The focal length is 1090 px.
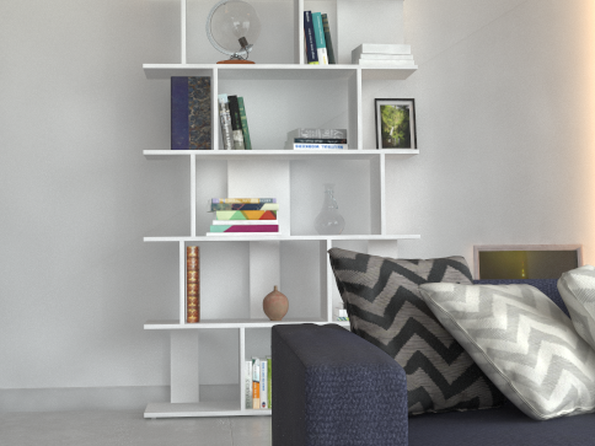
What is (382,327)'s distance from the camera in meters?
2.44

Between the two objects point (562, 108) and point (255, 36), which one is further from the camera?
point (562, 108)

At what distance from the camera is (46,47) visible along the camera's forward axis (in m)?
4.75

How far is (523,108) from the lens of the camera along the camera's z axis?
492 cm

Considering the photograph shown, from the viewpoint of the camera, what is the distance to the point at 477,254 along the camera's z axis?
487 cm

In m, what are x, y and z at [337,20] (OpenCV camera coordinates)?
(0.18, -0.91, 4.83)

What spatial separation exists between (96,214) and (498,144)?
182 cm

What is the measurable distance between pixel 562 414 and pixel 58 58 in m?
3.13

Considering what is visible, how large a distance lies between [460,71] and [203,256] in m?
1.42

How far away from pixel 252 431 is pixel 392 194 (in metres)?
1.32

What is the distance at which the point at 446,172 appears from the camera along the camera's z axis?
16.0 ft

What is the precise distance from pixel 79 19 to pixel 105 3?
0.13m

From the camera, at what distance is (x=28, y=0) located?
187 inches

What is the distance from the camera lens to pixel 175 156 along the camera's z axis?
4587 millimetres

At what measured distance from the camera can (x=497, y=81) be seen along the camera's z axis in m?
4.91

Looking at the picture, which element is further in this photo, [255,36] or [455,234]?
[455,234]

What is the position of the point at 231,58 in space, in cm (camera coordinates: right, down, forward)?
(-28, -70, 458)

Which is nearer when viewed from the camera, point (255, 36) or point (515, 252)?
point (255, 36)

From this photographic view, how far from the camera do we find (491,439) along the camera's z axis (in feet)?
6.85

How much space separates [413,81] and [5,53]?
5.94 ft

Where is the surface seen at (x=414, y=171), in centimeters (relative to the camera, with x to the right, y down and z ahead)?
(53, -23, 487)
